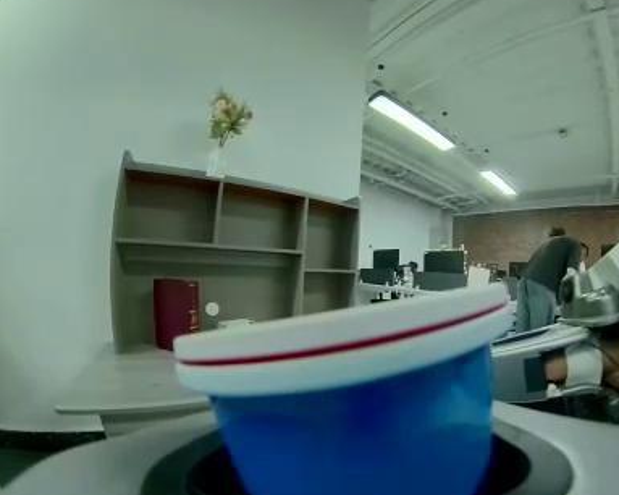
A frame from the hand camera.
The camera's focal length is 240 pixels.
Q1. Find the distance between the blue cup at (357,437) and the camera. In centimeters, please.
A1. 4.5

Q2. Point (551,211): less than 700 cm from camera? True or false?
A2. true

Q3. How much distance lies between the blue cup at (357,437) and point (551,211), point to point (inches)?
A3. 214.1

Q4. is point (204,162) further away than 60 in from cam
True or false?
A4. false

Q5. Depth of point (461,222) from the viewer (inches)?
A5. 180.8

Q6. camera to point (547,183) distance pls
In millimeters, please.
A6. 3165

